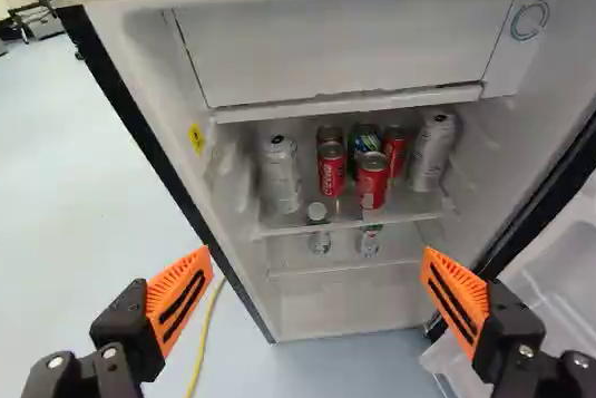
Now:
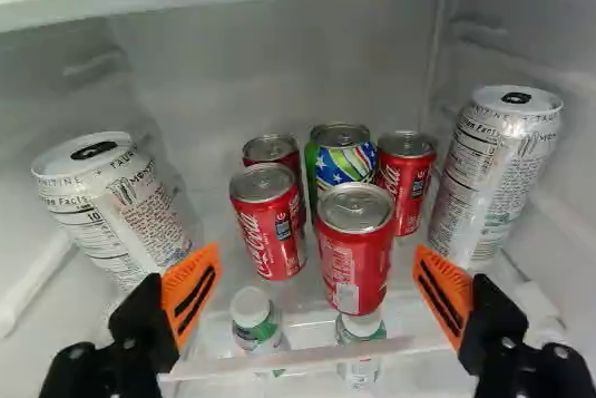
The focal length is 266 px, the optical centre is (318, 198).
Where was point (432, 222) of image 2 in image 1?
[407, 172]
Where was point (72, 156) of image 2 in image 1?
[272, 141]
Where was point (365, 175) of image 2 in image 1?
[377, 148]
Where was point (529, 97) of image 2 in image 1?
[445, 117]
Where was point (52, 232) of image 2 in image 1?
[244, 171]
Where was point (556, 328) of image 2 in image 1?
[454, 214]
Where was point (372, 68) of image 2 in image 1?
hidden
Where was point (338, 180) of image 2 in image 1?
[365, 150]
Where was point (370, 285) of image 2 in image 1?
[378, 195]
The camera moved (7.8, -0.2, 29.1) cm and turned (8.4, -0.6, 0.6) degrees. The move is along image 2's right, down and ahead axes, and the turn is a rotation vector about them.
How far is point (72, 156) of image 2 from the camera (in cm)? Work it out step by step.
Match in image 1: (272, 141)
Lens distortion: small
Without the rotation = (272, 141) rotated by (-8.4, 0.6, -0.6) degrees = (275, 181)
Parallax in x = 275 - 72 = 203 px
Pixels from centre = 275 - 318 = -43 px
Depth = (focal length * move right - pixels from centre * move ahead) / parallax = (266 * 7.8 - (-43) * 29.1) / 203 = (2074.8 - (-1251.3)) / 203 = 3326.1 / 203 = 16.4 cm
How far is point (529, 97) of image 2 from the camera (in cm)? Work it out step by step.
Match in image 1: (445, 117)
Lens distortion: small
Without the rotation = (445, 117) rotated by (-8.4, 0.6, -0.6) degrees = (444, 157)
Parallax in x = 444 - 529 = -85 px
Pixels from centre = 444 - 318 = 126 px
Depth = (focal length * move right - pixels from centre * move ahead) / parallax = (266 * 7.8 - 126 * 29.1) / (-85) = (2074.8 - 3666.6) / (-85) = -1591.8 / (-85) = 18.7 cm
